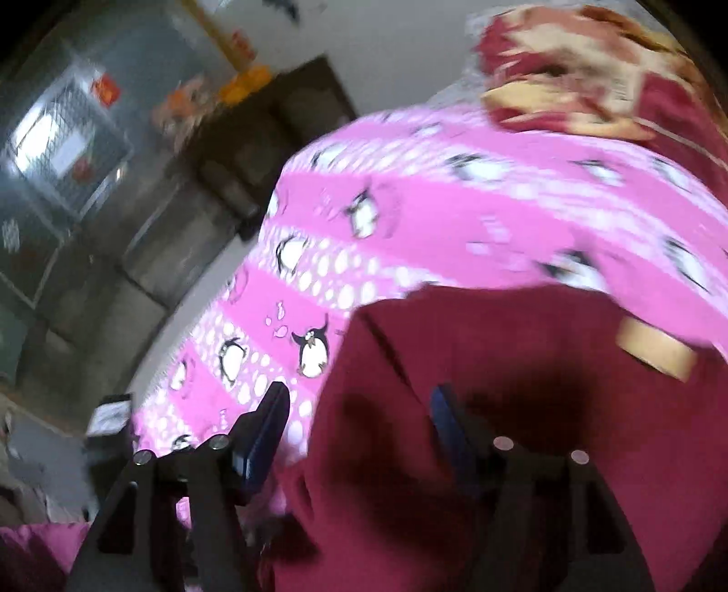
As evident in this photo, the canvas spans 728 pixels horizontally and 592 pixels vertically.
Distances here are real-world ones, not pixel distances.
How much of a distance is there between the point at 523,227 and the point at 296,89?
1.579m

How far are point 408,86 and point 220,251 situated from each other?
174.8 centimetres

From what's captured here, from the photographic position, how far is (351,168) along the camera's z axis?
26.5 centimetres

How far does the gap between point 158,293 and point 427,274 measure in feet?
7.543

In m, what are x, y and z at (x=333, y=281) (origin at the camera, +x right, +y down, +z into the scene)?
(-0.025, -0.031, 0.269)

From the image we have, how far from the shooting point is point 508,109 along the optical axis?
0.227 meters

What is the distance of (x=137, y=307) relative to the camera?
65.58 inches

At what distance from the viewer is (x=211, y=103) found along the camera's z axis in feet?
4.336

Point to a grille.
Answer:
(59, 150)

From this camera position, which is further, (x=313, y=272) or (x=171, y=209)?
(x=171, y=209)

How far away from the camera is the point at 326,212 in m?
0.290

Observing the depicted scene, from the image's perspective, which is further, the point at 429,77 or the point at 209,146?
the point at 209,146

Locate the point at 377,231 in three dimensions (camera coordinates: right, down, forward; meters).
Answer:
(0.016, -0.071, 0.236)

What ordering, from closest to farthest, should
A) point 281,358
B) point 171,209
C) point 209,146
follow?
1. point 281,358
2. point 209,146
3. point 171,209

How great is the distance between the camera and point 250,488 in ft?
0.222

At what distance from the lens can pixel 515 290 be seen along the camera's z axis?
0.153 meters

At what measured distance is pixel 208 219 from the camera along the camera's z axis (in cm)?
190.4

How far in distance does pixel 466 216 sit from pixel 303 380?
0.191m
